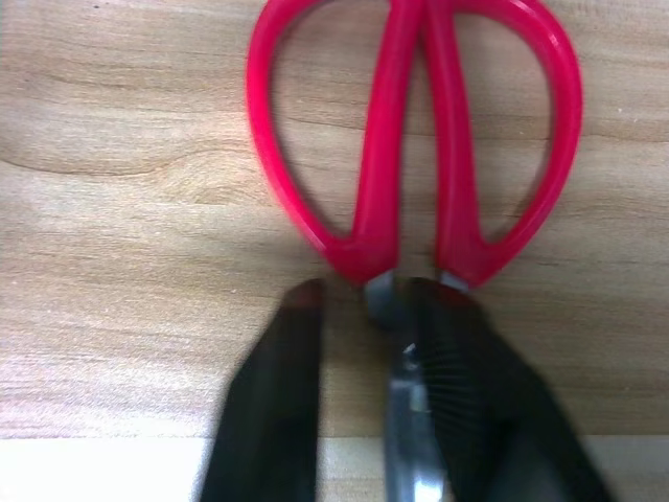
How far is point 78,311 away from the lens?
10.0cm

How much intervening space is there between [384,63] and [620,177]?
0.243 ft

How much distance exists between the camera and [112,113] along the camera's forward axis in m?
0.106

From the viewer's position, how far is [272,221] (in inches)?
4.13

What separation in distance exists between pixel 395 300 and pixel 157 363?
6.0 centimetres

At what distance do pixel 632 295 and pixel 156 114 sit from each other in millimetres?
137

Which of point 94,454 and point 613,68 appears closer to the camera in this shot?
point 94,454

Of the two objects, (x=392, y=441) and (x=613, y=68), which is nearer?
(x=392, y=441)

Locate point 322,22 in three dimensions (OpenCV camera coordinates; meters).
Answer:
(-0.003, -0.061, 0.108)

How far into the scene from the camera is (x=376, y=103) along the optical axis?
0.332ft

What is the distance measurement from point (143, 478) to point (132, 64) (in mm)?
105

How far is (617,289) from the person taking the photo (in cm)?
11.1

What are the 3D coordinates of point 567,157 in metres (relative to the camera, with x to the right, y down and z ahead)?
(0.060, -0.025, 0.105)

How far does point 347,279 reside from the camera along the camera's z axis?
0.102m

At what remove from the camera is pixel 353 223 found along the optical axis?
0.101 metres

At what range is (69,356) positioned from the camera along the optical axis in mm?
99

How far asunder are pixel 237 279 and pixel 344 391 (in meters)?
0.038

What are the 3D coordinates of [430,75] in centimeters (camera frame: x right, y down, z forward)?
(2.5, -4.6, 10.5)

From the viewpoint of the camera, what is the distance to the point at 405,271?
104 mm

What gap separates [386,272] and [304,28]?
6.7 centimetres
